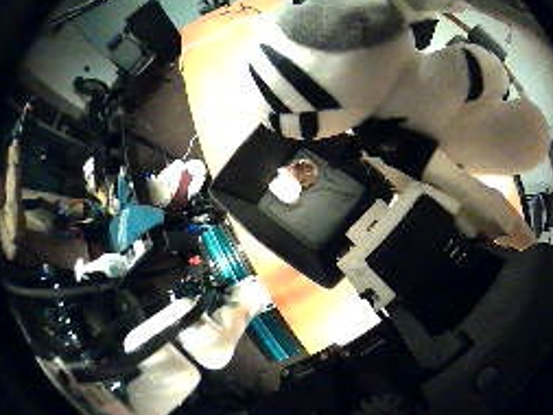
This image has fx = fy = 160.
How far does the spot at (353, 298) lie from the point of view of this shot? approx. 47.4 cm
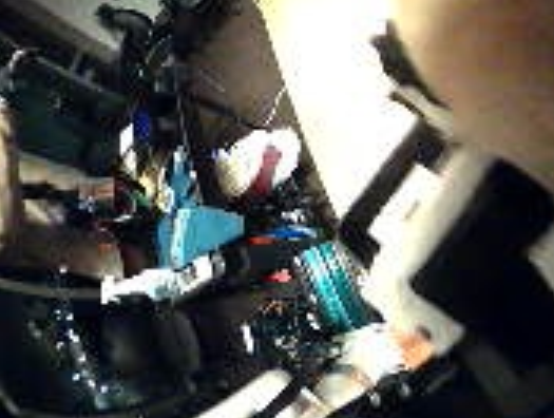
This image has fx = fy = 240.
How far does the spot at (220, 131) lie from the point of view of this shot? approx. 221.7 cm
